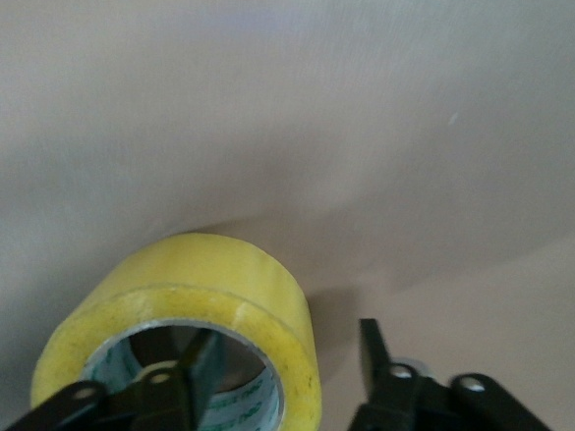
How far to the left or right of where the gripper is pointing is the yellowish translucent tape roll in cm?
3.3 to the left
